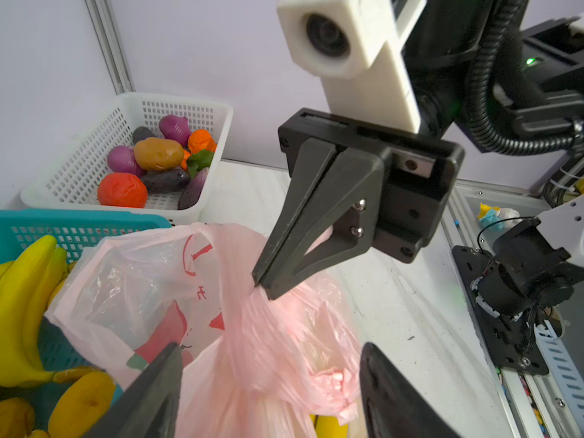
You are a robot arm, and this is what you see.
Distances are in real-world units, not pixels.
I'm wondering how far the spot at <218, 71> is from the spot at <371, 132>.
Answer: 51 cm
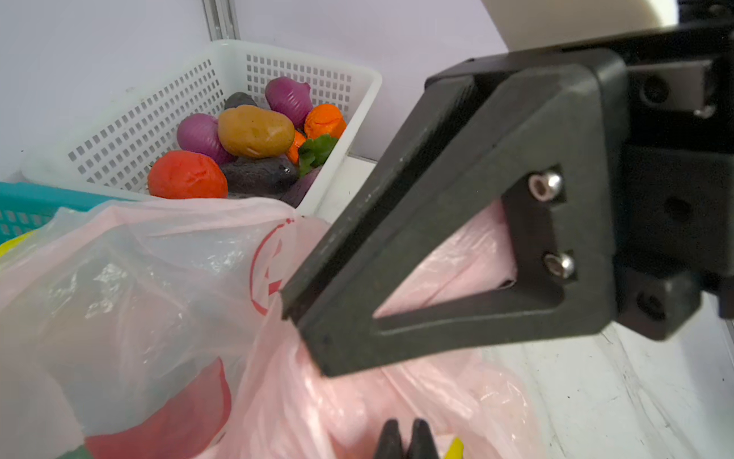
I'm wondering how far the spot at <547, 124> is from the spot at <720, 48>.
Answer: 4 cm
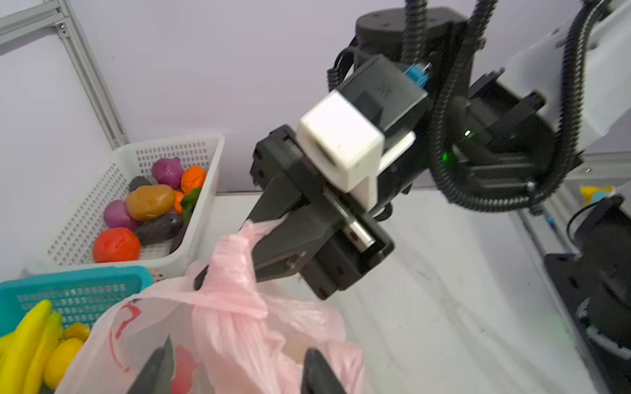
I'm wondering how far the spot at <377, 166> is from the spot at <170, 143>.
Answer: 64 cm
